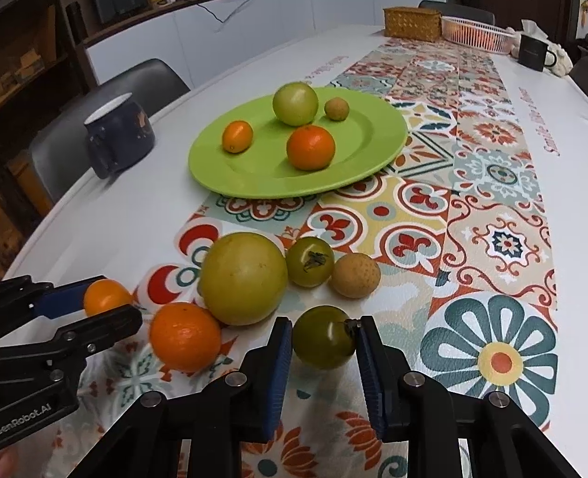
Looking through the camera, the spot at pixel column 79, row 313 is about 7.5 in away.
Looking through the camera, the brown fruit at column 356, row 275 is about 5.9 in away.
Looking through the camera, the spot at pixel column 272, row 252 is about 5.9 in away.
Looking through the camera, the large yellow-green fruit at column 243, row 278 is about 5.5 in away.
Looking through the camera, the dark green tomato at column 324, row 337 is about 4.3 in away.
